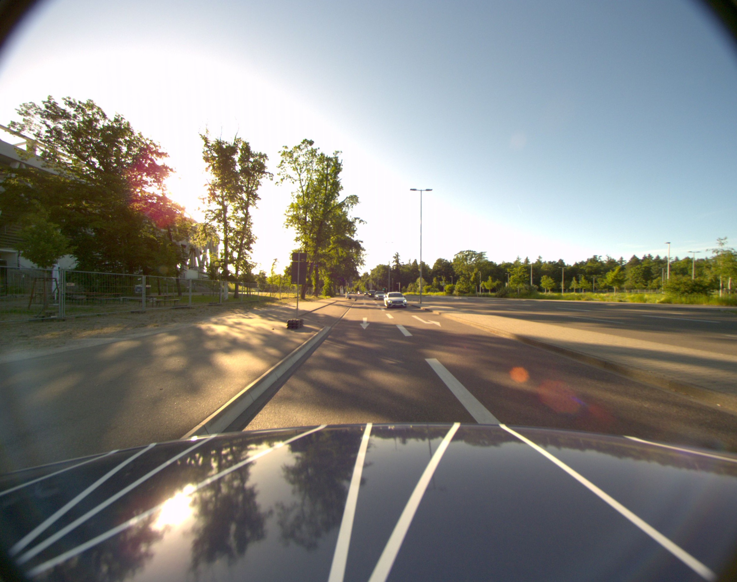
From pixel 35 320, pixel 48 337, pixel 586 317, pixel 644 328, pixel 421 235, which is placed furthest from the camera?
pixel 421 235

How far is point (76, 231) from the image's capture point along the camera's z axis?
22.2m

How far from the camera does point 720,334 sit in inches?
334

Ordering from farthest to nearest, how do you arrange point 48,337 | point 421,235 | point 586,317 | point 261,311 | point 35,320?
point 421,235 → point 261,311 → point 586,317 → point 35,320 → point 48,337

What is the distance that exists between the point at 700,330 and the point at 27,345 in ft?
68.8

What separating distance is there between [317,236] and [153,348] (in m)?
28.1

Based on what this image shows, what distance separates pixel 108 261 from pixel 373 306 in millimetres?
25117

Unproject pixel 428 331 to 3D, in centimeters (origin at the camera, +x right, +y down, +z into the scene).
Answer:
(231, 149, 1033)

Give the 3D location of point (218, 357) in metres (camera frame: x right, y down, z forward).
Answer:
(-3.54, 1.48, 6.06)

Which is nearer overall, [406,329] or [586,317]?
[406,329]

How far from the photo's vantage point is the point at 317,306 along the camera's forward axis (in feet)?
79.5

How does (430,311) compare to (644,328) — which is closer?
(644,328)

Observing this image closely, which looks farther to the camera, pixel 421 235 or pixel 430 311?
pixel 421 235

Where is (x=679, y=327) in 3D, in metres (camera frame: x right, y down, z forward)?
(11.82, 1.29, 9.89)

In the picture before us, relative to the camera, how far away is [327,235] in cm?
3247

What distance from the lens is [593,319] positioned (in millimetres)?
12800

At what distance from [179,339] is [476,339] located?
947cm

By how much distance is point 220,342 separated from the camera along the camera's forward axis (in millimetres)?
7651

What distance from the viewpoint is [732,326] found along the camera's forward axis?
984cm

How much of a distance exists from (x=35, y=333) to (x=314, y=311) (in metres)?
13.4

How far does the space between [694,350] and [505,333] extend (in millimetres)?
4102

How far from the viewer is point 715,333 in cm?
853

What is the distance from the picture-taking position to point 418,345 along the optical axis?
7829 millimetres
